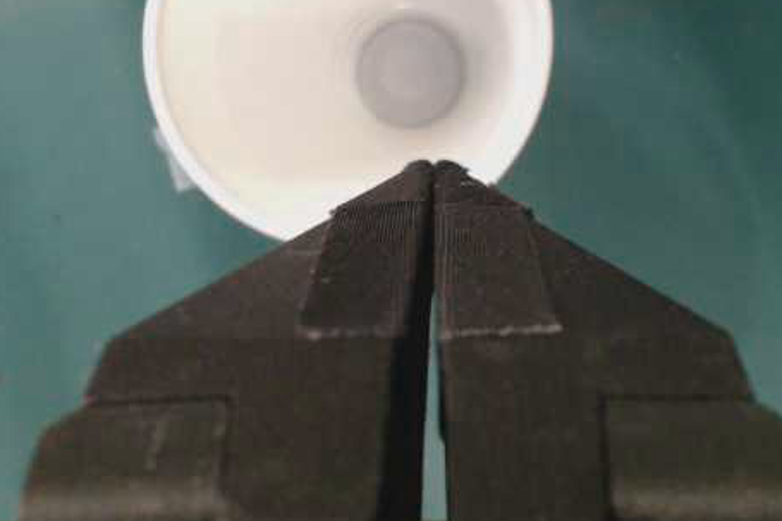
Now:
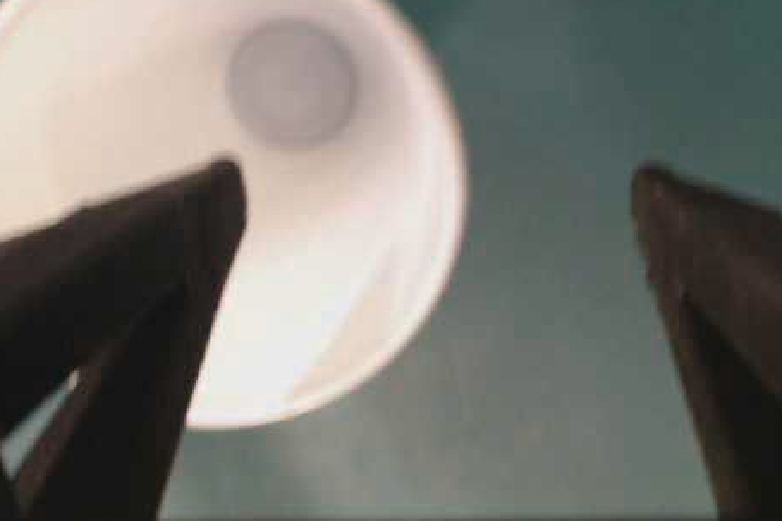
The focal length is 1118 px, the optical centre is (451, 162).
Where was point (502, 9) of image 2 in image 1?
[581, 6]
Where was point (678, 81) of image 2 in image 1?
[739, 69]
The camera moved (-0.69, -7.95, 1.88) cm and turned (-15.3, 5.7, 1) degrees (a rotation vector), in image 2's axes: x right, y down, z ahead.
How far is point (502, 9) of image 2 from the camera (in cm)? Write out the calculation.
Same point in image 1: (581, 6)
Lens distortion: small
Corrected for the turn = (581, 6) rotated by (15.3, -5.7, -1) degrees = (469, -318)
Parallax in y = -318 − 9 = -327 px
Pixels from centre = -318 − 162 = -480 px
Depth = (focal length × move down − pixels from centre × move ahead) / parallax = (1118 × (-7.95) − (-480) × 1.88) / (-327) = (-8888.1 − (-902.4)) / (-327) = -7985.7 / (-327) = 24.4 cm
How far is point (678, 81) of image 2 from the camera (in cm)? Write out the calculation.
Same point in image 1: (739, 69)
Lens distortion: small
Corrected for the turn = (739, 69) rotated by (15.3, -5.7, -1) degrees = (632, -245)
Parallax in y = -245 − 81 = -326 px
Pixels from centre = -245 − 162 = -407 px
Depth = (focal length × move down − pixels from centre × move ahead) / parallax = (1118 × (-7.95) − (-407) × 1.88) / (-326) = (-8888.1 − (-765.16)) / (-326) = -8122.94 / (-326) = 24.9 cm
